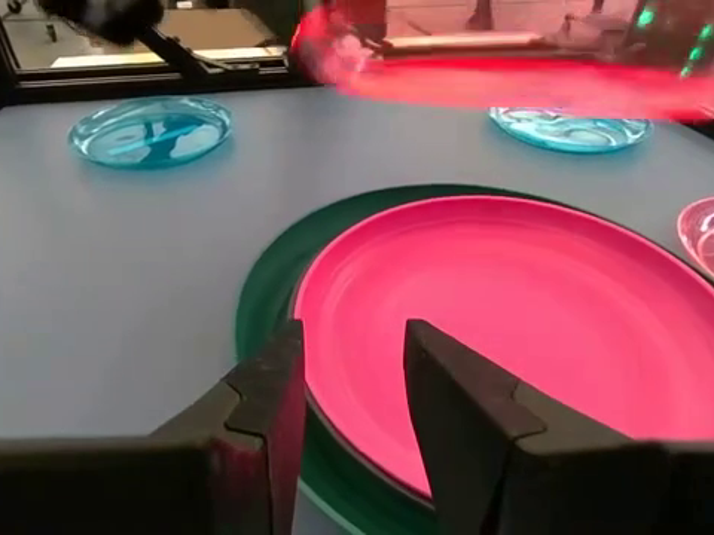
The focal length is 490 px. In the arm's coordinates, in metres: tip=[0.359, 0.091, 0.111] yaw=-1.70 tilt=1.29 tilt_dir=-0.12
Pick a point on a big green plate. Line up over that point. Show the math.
Big green plate: pixel (268, 275)
Going straight down, the gripper lands at: (358, 527)
Error right in the image ≈ -0.038 m
Error up in the image ≈ 0.125 m
Image right, in the arm's axes = (cos(yaw), sin(yaw)) = (cos(-1.70), sin(-1.70)) = (-0.129, -0.992)
Image up, in the arm's axes = (-sin(yaw), cos(yaw)) = (0.992, -0.129)
Move = error right × image right + error up × image up = -0.038 × (-0.129, -0.992) + 0.125 × (0.992, -0.129) = (0.129, 0.022) m
Goal = tip + move = (0.359, 0.091) + (0.129, 0.022) = (0.488, 0.113) m
Distance to move = √(0.129² + 0.022²) = 0.131 m
Lined up to begin with (within 0.02 m)? 0.131 ≥ 0.02, so no
